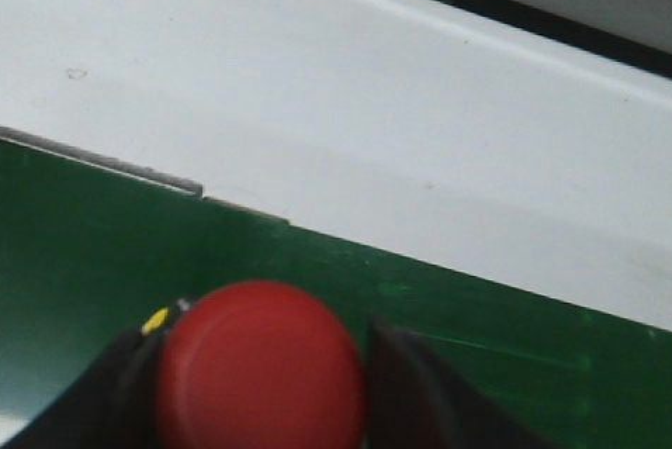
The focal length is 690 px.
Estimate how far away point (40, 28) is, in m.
0.337
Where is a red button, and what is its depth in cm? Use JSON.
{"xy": [262, 408], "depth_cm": 11.1}
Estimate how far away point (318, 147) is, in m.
0.340
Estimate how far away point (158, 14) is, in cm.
35.3
